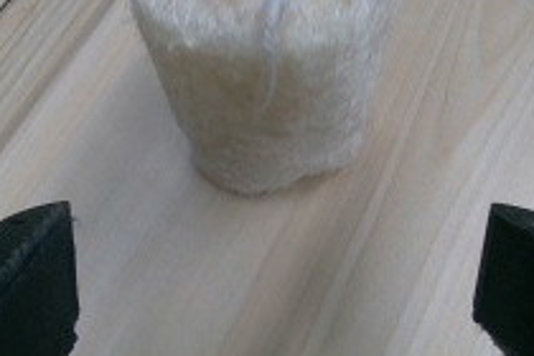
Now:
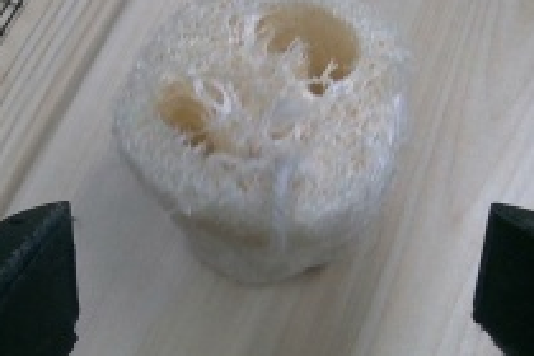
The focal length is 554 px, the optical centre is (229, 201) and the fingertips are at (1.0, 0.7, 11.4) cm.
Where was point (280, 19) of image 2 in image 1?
out of view
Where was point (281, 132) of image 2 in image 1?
out of view
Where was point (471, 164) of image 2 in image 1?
[462, 103]
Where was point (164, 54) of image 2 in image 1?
out of view
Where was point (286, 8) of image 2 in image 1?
out of view
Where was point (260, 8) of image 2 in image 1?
out of view
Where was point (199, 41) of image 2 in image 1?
out of view
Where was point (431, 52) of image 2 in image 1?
[428, 6]
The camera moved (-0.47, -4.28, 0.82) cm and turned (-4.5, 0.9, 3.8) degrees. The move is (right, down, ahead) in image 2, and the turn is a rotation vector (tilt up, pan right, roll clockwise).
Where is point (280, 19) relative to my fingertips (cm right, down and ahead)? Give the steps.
In image 1: out of view, so can't triangulate
Depth by eye ≈ 11.9 cm
Right of the camera = (x - centre x) × depth / focal length = (280 - 229) × 11.9 / 554 = 1.1 cm
Down from the camera = (y - centre y) × depth / focal length = (19 - 201) × 11.9 / 554 = -3.9 cm
Offset = (right, down, depth) - fingertips = (1.1, -3.9, 11.9) - (1.0, 0.7, 11.4) = (0.1, -4.6, 0.5) cm
If I closed now, would that point be between the fingertips? no
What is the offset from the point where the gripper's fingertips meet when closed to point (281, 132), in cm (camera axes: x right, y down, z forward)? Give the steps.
In image 1: out of view, so can't triangulate
Depth by eye ≈ 10.6 cm
Right of the camera = (x - centre x) × depth / focal length = (281 - 229) × 10.6 / 554 = 1.0 cm
Down from the camera = (y - centre y) × depth / focal length = (132 - 201) × 10.6 / 554 = -1.3 cm
Offset = (right, down, depth) - fingertips = (1.0, -1.3, 10.6) - (1.0, 0.7, 11.4) = (0.0, -2.0, -0.8) cm
If I closed now, would that point be between the fingertips? no
